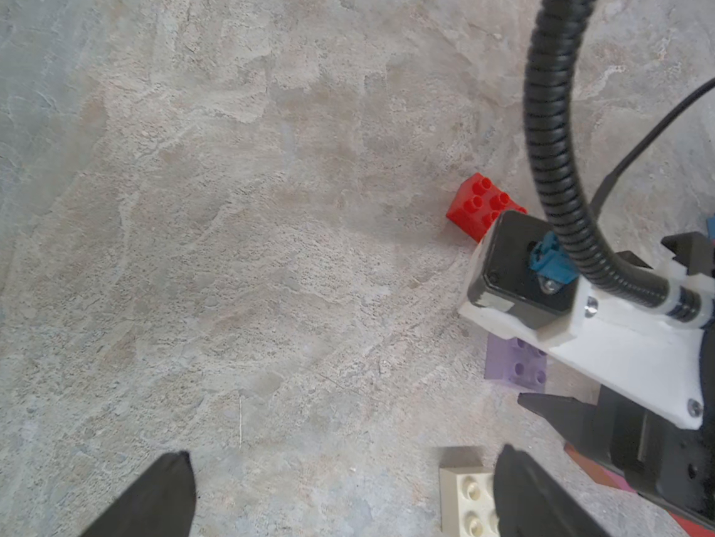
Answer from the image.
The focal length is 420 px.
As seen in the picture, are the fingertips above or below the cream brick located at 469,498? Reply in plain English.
In the picture, the fingertips are above the cream brick located at 469,498.
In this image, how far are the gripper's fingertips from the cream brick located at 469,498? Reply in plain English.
The fingertips are 16.6 centimetres from the cream brick located at 469,498.
